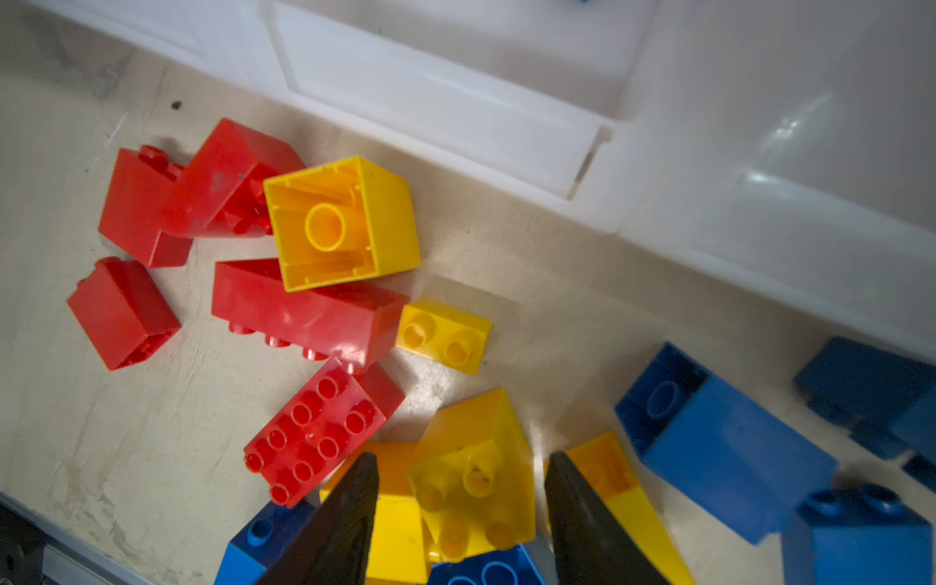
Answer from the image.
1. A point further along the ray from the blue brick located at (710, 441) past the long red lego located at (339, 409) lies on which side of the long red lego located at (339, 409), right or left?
Left.
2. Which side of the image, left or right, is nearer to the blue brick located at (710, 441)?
Right.
